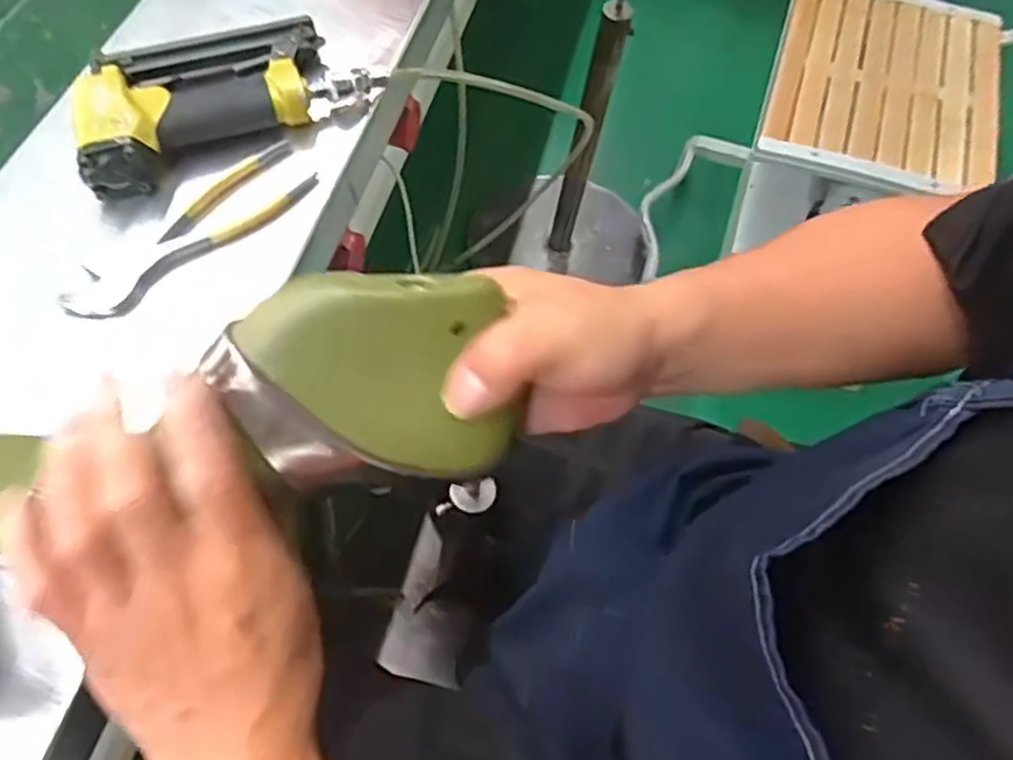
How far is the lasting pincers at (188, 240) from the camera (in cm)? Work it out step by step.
Opposite edges: (60, 307), (294, 146)
Actual span ~ 20.1 cm
Span in the image = sqrt((294 - 60)**2 + (307 - 146)**2) = 284 px
Focal length ~ 730 px
Depth = focal length * actual span / span in the image = 730 * 20.1 / 284 = 51.7 cm
